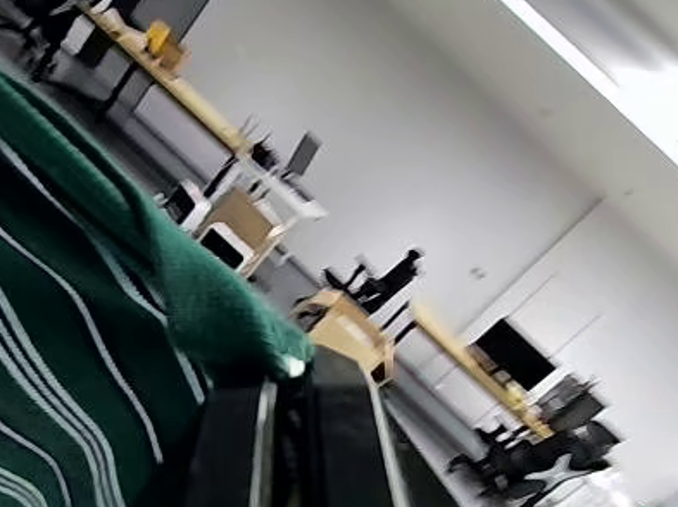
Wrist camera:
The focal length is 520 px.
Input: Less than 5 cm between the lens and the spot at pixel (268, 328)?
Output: No
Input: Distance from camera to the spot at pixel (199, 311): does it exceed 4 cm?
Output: Yes
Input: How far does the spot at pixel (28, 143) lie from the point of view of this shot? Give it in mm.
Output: 93 mm.
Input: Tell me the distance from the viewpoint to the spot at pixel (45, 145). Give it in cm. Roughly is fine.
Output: 9 cm, roughly.
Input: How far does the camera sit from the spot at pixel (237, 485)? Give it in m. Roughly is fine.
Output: 0.06 m, roughly.
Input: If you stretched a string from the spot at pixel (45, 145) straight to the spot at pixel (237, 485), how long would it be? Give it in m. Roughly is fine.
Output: About 0.07 m, straight-line.
